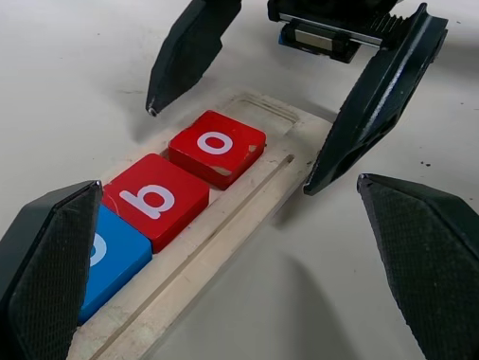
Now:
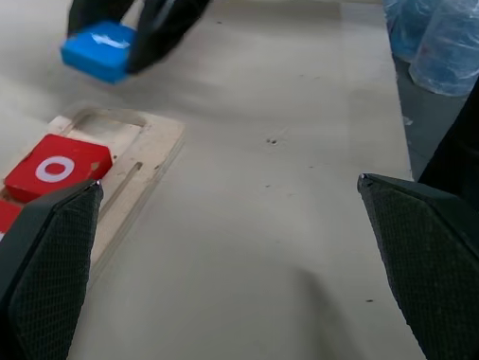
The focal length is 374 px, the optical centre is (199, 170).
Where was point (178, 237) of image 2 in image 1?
[326, 235]
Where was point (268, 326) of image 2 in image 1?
[418, 348]
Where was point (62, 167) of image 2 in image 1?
[222, 142]
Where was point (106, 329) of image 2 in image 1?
[251, 302]
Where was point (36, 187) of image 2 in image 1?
[197, 155]
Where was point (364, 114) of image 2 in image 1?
out of view
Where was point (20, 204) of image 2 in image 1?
[177, 167]
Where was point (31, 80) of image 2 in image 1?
hidden
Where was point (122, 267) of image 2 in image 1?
[269, 249]
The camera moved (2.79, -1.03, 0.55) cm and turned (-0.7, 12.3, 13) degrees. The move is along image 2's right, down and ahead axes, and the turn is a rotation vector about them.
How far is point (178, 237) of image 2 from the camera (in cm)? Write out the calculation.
Same point in image 1: (326, 235)
Lens distortion: small
Corrected for the turn = (326, 235) rotated by (0.7, -12.3, -13) degrees = (252, 207)
Disparity in x = 252 − 178 = 74 px
Pixels from centre = 252 − 199 = 53 px
Depth = (focal length × move right − pixels from centre × move ahead) / disparity = (374 × 2.79 − 53 × 0.55) / 74 = (1043.46 − 29.15) / 74 = 1014.31 / 74 = 13.7 cm
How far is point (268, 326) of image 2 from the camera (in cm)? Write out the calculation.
Same point in image 1: (418, 348)
Lens distortion: small
Corrected for the turn = (418, 348) rotated by (0.7, -12.3, -13) degrees = (350, 285)
Disparity in x = 350 − 268 = 82 px
Pixels from centre = 350 − 199 = 151 px
Depth = (focal length × move right − pixels from centre × move ahead) / disparity = (374 × 2.79 − 151 × 0.55) / 82 = (1043.46 − 83.05) / 82 = 960.41 / 82 = 11.7 cm
